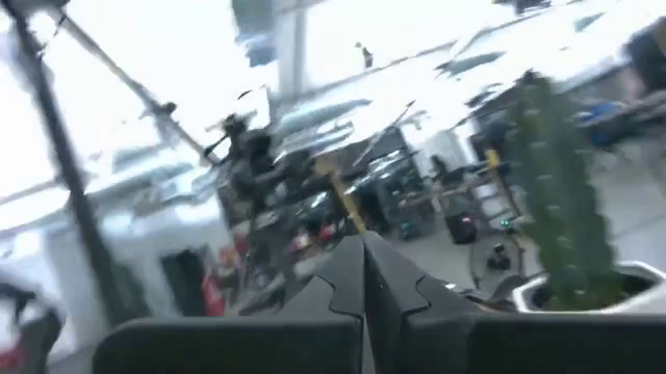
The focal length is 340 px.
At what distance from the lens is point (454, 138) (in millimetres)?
5783

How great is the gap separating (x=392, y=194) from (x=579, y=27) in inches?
148.85

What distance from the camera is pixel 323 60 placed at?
4594 millimetres

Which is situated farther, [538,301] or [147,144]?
[147,144]

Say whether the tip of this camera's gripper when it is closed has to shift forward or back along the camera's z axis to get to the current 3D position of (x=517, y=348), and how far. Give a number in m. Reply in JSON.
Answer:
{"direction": "back", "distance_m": 0.074}

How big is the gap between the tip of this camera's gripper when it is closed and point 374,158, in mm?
5962

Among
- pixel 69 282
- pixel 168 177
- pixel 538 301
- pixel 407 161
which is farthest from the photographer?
pixel 407 161

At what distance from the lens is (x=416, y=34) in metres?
4.71

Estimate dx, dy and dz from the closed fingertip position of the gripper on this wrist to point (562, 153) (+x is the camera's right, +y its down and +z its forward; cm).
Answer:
(21.1, -5.3, 21.0)

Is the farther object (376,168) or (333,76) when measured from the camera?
(376,168)

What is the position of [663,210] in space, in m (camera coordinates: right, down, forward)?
(3.288, 0.211, 3.301)

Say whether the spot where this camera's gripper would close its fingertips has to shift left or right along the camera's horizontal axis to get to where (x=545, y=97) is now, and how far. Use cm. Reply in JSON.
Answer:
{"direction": "right", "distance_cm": 20.3}

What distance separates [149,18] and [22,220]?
10.235ft

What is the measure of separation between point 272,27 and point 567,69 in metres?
4.54

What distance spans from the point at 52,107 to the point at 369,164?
5394 millimetres

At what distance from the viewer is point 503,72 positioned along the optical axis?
538.0 cm

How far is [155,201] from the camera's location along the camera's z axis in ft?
17.26

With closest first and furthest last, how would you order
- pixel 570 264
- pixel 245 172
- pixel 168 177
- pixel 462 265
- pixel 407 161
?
pixel 570 264, pixel 245 172, pixel 462 265, pixel 168 177, pixel 407 161

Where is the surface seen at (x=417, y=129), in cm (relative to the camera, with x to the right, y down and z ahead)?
(152.7, -104.0, 587.5)

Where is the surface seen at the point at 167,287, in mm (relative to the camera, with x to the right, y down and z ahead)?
(-2456, 1482, 5059)

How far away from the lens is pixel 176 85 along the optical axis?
164.47 inches

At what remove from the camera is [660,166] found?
412.9 centimetres

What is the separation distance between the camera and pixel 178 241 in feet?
17.25

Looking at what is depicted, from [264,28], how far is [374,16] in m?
1.40

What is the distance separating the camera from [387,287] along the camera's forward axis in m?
0.07

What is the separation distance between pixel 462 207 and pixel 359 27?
3024 millimetres
